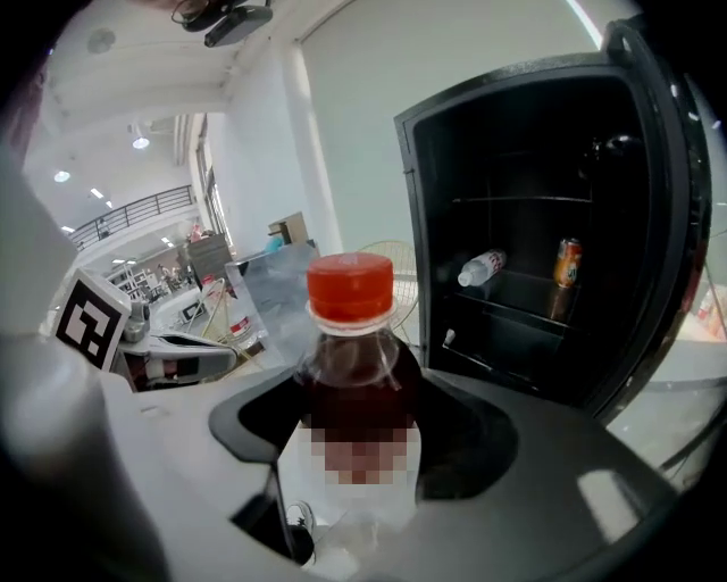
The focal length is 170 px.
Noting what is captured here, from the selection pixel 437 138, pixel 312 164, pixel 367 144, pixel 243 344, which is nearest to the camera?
pixel 437 138

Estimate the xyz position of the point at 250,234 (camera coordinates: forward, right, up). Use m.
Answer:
(1.659, -1.217, 0.572)

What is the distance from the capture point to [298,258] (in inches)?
37.90

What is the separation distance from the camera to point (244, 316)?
1205 millimetres

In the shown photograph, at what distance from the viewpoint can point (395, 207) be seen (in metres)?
0.893

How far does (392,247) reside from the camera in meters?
1.020

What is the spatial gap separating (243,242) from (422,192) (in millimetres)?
2277

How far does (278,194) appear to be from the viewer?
1115mm

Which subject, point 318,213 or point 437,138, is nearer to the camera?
point 437,138

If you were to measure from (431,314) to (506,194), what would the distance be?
1.317ft

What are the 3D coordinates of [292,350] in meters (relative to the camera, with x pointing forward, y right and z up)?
(0.980, -0.422, -0.396)

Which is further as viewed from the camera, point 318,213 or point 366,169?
point 318,213

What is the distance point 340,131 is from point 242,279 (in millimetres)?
1041

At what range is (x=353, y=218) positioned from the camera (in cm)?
109.8

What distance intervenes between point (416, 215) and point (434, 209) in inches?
1.43

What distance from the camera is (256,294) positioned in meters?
0.800

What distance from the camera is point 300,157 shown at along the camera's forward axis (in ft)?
2.911

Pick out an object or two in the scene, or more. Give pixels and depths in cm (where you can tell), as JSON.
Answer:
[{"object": "clear water bottle", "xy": [483, 268]}, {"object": "orange can", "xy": [566, 264]}, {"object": "fridge", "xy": [534, 226]}, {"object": "soda bottle", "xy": [353, 382], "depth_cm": 7.9}]
